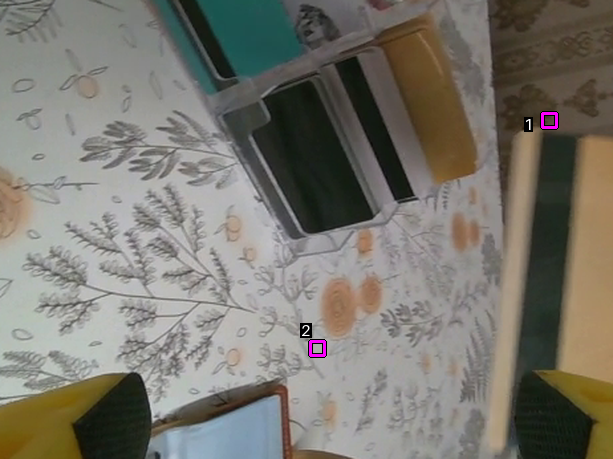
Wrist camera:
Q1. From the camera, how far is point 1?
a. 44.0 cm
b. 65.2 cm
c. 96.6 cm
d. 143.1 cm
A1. b

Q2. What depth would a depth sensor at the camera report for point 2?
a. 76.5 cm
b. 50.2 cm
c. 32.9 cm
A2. c

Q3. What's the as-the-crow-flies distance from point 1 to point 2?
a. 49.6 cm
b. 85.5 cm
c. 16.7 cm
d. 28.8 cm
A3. a

